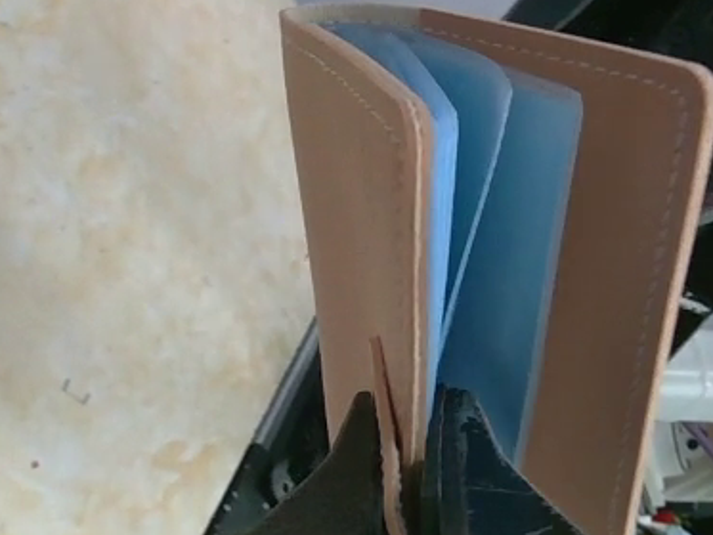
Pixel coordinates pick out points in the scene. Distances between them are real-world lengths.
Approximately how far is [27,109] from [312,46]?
29.8cm

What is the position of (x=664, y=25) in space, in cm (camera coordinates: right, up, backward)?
(8.3, 6.5, -21.8)

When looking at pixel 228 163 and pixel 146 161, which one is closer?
pixel 146 161

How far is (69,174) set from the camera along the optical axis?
40.2cm

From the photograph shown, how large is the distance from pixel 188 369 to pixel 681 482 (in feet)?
4.220

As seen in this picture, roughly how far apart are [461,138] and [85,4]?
37.7cm

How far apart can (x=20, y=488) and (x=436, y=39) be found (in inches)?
10.89

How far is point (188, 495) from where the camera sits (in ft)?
1.378

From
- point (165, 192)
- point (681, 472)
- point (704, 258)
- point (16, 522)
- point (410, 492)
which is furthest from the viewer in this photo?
point (681, 472)

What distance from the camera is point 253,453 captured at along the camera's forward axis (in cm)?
47.6

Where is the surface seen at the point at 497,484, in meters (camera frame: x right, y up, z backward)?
(0.018, -0.027, -0.101)

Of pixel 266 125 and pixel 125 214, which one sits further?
pixel 266 125

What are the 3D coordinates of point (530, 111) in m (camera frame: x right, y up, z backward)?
(0.026, 0.023, -0.121)

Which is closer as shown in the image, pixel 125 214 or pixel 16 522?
pixel 16 522

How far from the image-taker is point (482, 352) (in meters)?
0.128

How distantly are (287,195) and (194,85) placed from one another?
0.107 m

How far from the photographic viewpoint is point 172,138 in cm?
48.3

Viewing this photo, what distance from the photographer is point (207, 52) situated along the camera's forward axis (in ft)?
1.769

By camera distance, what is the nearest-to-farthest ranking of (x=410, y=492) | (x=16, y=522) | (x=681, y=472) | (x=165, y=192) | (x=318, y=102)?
(x=410, y=492), (x=318, y=102), (x=16, y=522), (x=165, y=192), (x=681, y=472)

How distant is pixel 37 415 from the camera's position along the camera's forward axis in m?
0.350

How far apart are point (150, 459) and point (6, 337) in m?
0.095

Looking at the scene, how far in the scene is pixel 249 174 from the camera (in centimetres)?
54.9

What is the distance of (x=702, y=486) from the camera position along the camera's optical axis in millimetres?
1450
